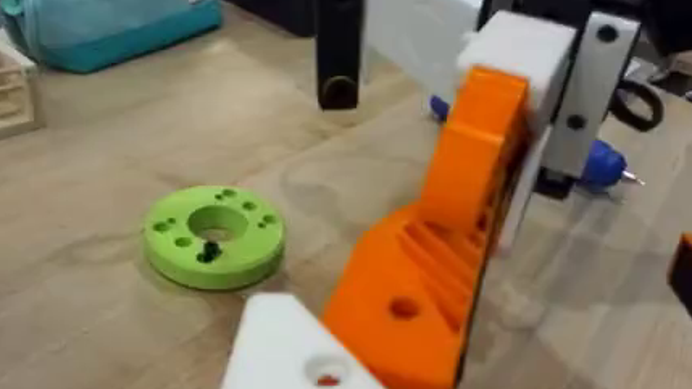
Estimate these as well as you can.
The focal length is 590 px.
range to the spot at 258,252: 0.379 m.
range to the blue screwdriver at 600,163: 0.537 m.
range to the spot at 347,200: 0.475 m.
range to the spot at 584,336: 0.394 m.
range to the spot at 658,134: 0.711 m.
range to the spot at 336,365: 0.117 m.
